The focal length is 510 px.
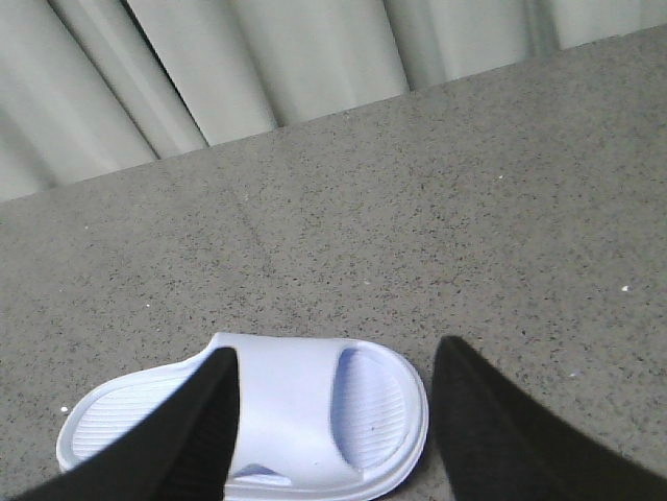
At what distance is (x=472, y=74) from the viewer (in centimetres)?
57.3

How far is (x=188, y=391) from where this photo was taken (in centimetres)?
9.1

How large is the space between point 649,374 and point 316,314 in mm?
213

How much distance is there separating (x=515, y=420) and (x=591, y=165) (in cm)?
38.1

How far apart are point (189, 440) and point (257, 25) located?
0.57 m

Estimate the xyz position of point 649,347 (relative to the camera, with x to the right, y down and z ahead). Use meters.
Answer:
(0.173, 0.059, 0.285)

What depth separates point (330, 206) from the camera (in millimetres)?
479

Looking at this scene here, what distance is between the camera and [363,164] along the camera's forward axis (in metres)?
0.51

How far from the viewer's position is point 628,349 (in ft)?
0.94

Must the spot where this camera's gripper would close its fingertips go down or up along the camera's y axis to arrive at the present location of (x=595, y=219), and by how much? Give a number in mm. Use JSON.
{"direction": "up", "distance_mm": 46}

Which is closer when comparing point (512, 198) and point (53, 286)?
point (512, 198)

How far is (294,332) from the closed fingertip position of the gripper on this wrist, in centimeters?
26.4

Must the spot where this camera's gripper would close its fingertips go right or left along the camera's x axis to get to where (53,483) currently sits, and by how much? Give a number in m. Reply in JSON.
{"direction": "left", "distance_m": 0.038}

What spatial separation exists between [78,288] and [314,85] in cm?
34.2

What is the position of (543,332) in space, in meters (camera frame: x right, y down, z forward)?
(0.125, 0.056, 0.312)

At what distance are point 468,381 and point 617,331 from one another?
0.25 meters

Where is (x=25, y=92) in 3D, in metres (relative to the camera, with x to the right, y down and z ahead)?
(-0.381, -0.180, 0.629)

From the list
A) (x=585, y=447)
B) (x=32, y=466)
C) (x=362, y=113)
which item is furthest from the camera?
(x=362, y=113)

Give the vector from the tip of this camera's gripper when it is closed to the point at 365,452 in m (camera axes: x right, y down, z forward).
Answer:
(0.014, 0.081, 0.154)

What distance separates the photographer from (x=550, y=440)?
73mm

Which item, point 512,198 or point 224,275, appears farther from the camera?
point 224,275

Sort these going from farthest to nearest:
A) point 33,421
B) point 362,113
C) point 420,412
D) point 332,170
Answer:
1. point 362,113
2. point 332,170
3. point 33,421
4. point 420,412

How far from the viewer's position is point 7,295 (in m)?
0.54

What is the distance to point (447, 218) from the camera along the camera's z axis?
414mm

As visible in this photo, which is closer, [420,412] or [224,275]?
[420,412]

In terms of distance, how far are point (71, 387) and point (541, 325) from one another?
1.165 feet

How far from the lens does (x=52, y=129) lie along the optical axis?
666 millimetres
